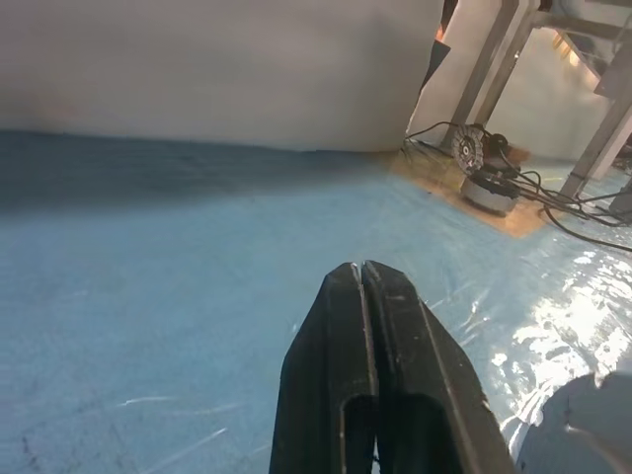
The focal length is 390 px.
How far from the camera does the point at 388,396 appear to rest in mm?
63

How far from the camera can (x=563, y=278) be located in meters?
0.497

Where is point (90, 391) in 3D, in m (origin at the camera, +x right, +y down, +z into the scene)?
(-0.110, 0.074, 0.188)

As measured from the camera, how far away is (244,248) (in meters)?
0.348

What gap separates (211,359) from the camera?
224 millimetres

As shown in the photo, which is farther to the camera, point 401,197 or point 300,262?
point 401,197

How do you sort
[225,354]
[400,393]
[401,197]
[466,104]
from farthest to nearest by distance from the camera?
[466,104], [401,197], [225,354], [400,393]

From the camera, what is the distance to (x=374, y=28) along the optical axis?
74.2cm

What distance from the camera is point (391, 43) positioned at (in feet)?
2.558

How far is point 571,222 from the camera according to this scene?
0.764 metres

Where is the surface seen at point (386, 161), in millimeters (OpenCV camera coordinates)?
(142, -160, 800)

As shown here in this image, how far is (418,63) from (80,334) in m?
0.837

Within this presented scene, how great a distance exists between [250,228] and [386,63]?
57.4 centimetres

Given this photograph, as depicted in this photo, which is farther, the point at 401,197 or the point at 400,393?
the point at 401,197

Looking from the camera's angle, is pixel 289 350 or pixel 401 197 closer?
pixel 289 350

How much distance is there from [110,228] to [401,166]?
599 mm

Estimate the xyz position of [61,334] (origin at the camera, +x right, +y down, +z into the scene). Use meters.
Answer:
(-0.141, 0.052, 0.214)

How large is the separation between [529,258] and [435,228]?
0.441 feet

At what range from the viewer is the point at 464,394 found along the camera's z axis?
2.45 inches

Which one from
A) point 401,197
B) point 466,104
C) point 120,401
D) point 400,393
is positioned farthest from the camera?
point 466,104

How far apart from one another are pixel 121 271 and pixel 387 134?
2.412ft

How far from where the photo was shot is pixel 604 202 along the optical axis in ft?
3.016

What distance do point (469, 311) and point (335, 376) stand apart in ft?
1.070
